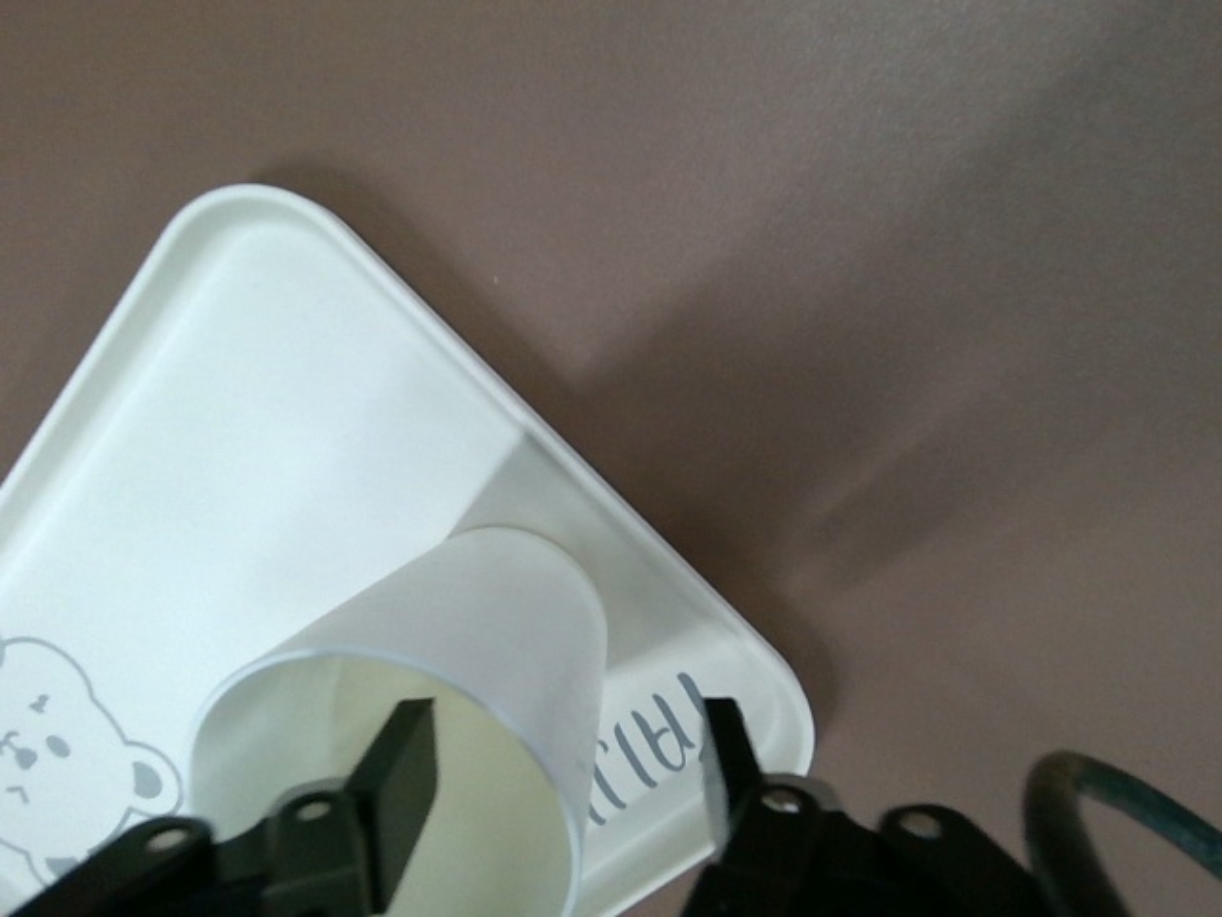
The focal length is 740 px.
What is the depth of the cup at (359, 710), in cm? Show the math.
Actual size ≈ 7.0 cm
Endpoints: (214, 695), (594, 736)
Size in the image = √((594 − 214)² + (736 − 695)²) = 382 px
Distance = focal length × actual size ÷ size in the image = 740 × 7.0 ÷ 382 = 13.6 cm
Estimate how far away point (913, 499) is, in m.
0.18
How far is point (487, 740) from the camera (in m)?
0.18
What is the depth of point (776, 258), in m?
0.17
